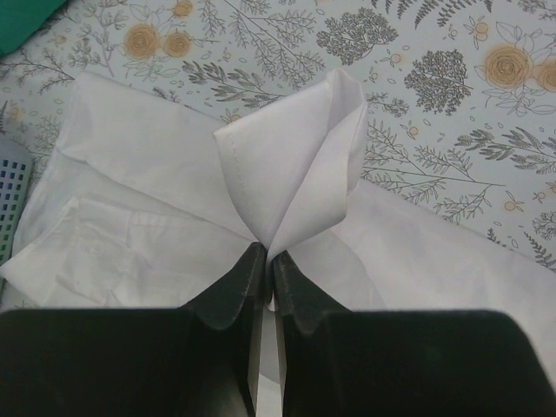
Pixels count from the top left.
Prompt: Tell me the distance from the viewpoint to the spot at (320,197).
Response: ~0.141 metres

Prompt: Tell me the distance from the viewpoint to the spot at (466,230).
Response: ~0.303 metres

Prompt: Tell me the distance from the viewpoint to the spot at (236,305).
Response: ~0.082 metres

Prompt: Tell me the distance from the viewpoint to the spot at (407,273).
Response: ~0.307 metres

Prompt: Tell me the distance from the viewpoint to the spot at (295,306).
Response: ~0.082 metres

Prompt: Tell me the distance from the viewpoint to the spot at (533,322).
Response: ~0.288 metres

